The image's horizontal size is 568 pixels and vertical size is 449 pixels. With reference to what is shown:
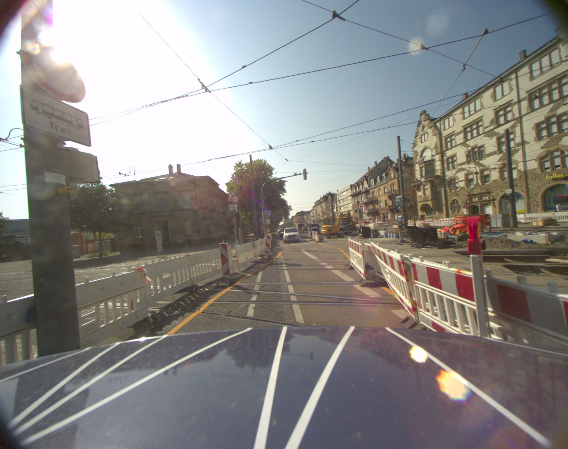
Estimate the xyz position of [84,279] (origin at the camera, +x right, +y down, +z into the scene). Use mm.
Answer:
(-10278, 2692, 10190)

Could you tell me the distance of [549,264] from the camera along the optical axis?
24.5 feet

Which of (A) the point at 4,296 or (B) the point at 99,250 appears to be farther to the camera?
(B) the point at 99,250

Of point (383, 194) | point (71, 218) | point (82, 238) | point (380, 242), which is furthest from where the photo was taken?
point (383, 194)

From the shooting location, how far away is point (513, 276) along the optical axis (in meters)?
5.86

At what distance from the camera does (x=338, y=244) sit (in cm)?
1952

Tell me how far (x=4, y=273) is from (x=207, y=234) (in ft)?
58.4

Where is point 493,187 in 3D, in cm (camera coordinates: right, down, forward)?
(2857, -534, 2737)

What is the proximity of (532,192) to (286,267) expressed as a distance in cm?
3205

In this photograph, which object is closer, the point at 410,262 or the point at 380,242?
the point at 410,262

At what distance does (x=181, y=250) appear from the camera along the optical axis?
963 inches

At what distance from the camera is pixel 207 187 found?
31.2 m

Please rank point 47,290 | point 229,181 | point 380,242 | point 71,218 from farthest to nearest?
1. point 229,181
2. point 71,218
3. point 380,242
4. point 47,290

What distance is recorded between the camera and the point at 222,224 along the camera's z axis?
37856 millimetres

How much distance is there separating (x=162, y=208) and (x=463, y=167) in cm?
4671

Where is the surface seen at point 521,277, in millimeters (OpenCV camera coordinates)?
(6866, 1458, 5798)

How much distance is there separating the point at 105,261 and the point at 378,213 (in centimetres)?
5927

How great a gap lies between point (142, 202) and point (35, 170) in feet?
108

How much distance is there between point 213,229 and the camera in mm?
32917

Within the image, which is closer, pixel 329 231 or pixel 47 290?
pixel 47 290

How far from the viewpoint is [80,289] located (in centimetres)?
805

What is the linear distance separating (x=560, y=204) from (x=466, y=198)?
10.1 meters

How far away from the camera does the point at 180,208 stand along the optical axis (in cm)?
2965
